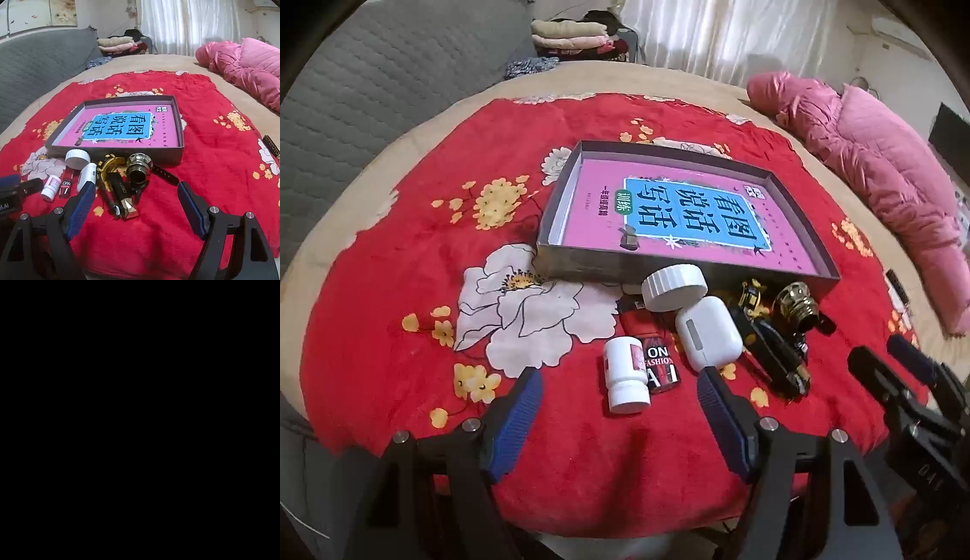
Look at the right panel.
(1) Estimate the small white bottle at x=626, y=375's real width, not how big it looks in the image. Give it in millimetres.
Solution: approx. 26mm
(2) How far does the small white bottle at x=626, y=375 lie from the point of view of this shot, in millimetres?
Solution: approx. 156mm
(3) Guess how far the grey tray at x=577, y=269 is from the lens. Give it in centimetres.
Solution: approx. 21.1cm
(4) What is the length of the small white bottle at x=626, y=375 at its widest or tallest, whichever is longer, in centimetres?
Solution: approx. 5.1cm
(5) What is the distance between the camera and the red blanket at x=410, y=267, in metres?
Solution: approx. 0.195m
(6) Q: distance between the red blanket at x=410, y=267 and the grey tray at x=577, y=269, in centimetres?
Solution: approx. 17.1cm
